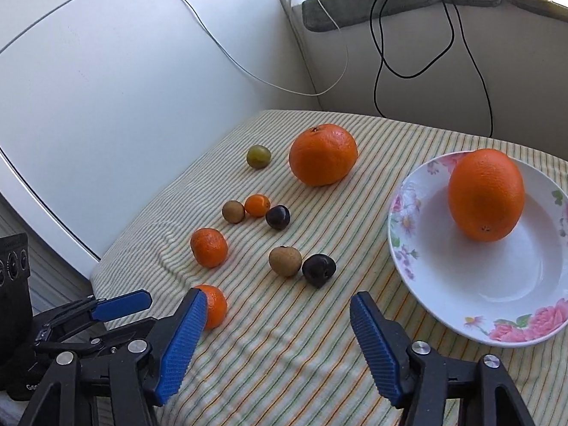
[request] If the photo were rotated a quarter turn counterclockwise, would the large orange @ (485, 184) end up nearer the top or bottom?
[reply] Top.
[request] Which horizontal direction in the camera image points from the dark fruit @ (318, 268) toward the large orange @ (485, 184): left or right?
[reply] Right.
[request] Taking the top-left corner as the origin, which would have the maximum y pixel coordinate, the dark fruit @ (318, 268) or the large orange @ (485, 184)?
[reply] The dark fruit.
